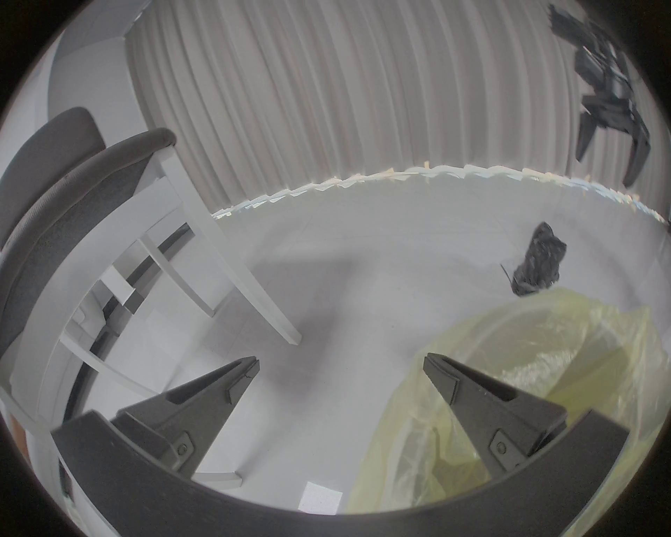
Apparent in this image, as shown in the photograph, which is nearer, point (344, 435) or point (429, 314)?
point (344, 435)

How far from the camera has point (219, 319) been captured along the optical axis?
516 millimetres

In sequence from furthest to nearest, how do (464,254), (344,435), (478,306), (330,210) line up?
(330,210) > (464,254) > (478,306) > (344,435)

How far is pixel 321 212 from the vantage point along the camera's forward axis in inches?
35.34

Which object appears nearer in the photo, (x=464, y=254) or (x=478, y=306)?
(x=478, y=306)

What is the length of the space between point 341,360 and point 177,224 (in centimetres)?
224.3

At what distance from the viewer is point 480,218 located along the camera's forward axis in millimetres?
547

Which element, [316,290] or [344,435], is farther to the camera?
[316,290]

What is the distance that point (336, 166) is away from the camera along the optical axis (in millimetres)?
1111

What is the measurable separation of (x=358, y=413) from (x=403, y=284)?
30.5 centimetres

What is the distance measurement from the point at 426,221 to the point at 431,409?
586 millimetres

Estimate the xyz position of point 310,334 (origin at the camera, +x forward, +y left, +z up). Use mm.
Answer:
(405, 59, -151)

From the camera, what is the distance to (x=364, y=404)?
0.268 meters

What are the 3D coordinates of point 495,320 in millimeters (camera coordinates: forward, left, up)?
(296, -336, -108)

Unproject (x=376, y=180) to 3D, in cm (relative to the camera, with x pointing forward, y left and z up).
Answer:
(108.2, -26.2, 57.4)

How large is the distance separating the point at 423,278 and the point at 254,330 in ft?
1.534

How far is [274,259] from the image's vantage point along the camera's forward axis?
0.682 meters

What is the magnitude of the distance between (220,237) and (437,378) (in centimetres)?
27.0

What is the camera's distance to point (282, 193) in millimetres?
1371

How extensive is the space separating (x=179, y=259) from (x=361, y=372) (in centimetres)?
144.5

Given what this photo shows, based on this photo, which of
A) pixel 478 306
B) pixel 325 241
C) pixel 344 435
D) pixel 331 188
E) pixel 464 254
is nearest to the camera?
pixel 344 435

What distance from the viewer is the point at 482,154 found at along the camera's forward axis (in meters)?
0.794

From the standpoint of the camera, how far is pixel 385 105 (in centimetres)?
77.2
